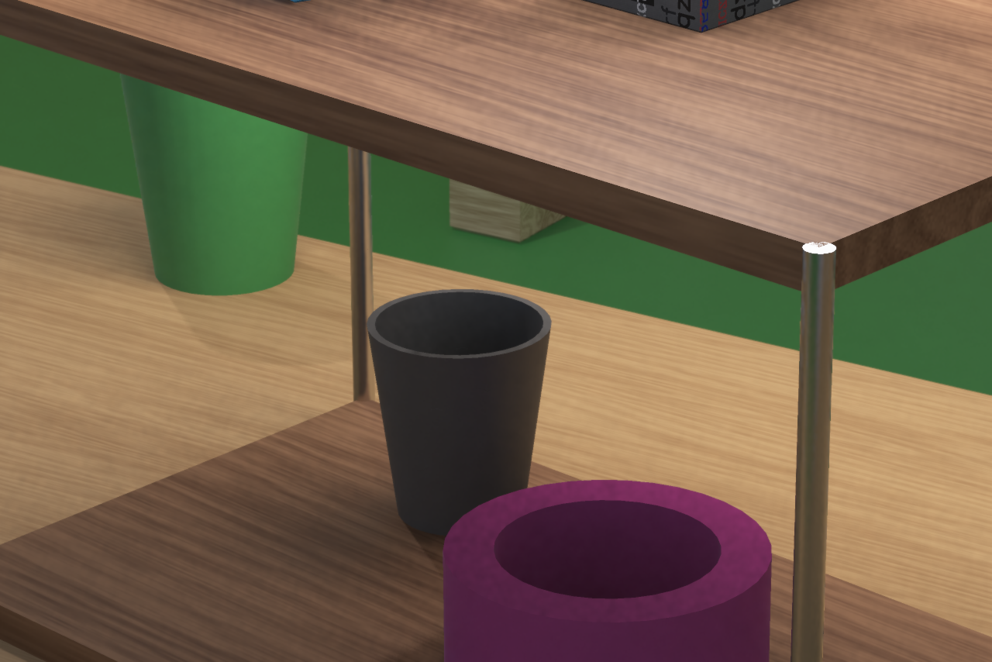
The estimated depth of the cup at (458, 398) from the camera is 4.2 ft.
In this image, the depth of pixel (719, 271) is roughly 11.3 ft.
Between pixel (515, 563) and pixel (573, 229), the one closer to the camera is pixel (515, 563).
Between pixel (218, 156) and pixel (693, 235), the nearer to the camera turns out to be pixel (693, 235).
